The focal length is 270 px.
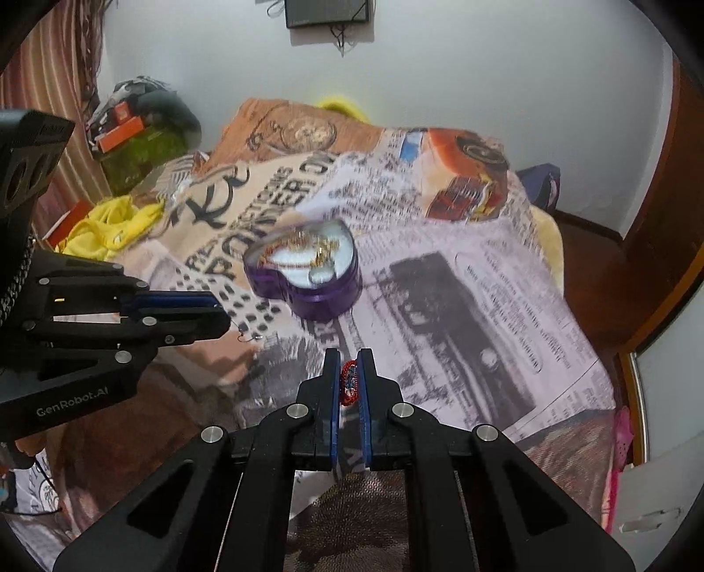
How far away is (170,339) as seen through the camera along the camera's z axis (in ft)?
0.35

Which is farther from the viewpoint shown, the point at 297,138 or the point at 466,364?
the point at 297,138

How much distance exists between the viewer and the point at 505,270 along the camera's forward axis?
23.0cm

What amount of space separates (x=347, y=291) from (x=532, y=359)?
0.15 meters

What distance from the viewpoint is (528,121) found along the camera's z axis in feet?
3.10

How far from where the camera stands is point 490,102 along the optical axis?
0.95m

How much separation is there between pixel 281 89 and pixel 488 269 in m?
1.45

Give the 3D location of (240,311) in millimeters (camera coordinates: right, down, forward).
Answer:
(-87, 17, 218)

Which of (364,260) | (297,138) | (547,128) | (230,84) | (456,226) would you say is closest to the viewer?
(364,260)

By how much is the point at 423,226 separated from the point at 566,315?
0.598ft

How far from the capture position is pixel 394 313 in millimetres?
202

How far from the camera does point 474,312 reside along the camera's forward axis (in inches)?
7.75

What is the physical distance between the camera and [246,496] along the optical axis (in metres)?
0.04

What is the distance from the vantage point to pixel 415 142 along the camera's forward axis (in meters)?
0.60

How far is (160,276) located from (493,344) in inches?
11.67

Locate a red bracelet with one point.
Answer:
(349, 382)

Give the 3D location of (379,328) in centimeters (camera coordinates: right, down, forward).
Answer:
(2.6, 2.7, 19.3)

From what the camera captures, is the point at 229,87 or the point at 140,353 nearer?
the point at 140,353
